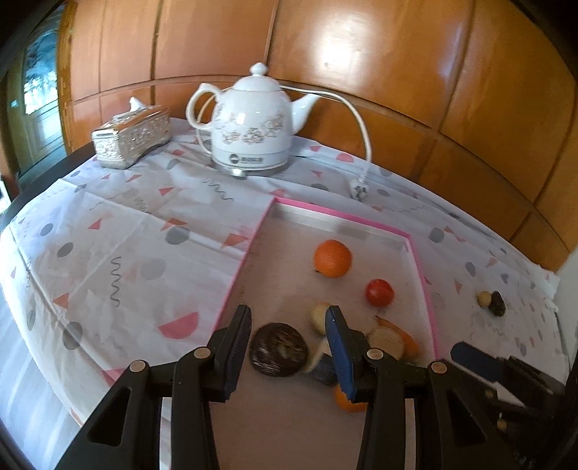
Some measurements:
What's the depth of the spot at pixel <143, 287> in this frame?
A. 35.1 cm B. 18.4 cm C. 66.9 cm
B. 18.4 cm
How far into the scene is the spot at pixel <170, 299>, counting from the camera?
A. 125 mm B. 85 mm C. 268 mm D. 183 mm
D. 183 mm
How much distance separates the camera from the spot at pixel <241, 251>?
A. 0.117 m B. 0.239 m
B. 0.239 m
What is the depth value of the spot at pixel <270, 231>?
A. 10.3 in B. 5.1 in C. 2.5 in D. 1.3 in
A. 10.3 in
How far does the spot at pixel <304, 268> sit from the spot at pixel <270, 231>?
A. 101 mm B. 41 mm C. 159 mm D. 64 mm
D. 64 mm
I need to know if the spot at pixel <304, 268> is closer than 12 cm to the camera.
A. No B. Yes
A. No
